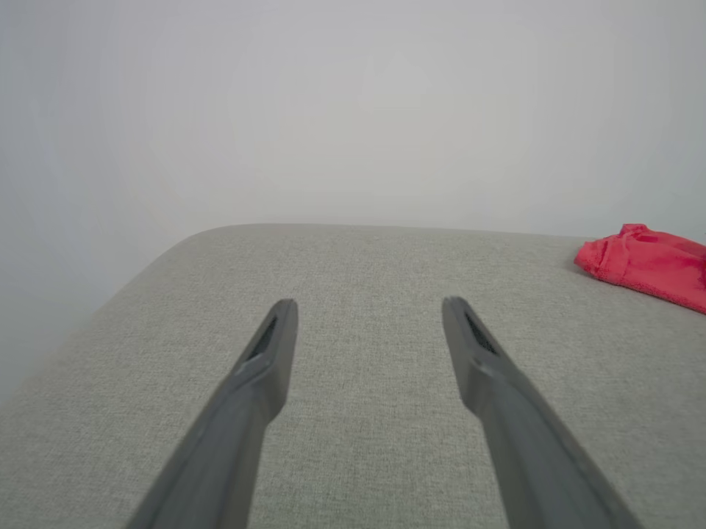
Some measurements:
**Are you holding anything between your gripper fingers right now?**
No, there is nothing between my gripper fingers.

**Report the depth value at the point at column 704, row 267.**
around 341 millimetres

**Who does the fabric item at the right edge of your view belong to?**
I can't tell from the photo.

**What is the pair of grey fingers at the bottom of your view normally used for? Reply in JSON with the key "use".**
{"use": "gripping and holding objects"}

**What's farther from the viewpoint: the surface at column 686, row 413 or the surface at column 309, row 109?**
the surface at column 309, row 109

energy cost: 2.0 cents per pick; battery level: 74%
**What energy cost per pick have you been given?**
The energy cost is 2.0 cents per pick.

